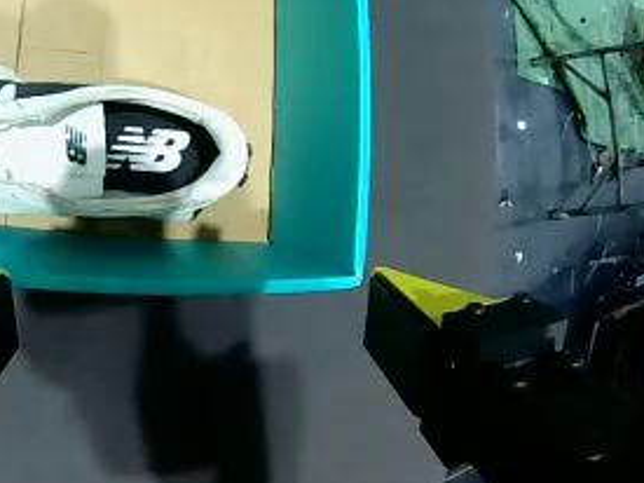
### Looking at this photo, what's the depth of the point at (387, 470)? Tell me briefly.
54 centimetres from the camera.

### Quick one: the point at (504, 200) nearer the lens than the point at (197, 76)? Answer yes or no.
no

### What's the spatial distance between the point at (504, 200) and the point at (387, 470)? Tell me briefly.
Roughly 132 centimetres in a straight line.

### Find the distance between the point at (197, 76) and the point at (33, 252). Tell me briefly.
I'd say 19 centimetres.

### How far is the point at (97, 113) from where the picture was taken? Tell me briefly.
I'd estimate 25 centimetres.

### Could you estimate how far the point at (36, 291) is from the camera? Tell me briefly.
Approximately 34 centimetres.

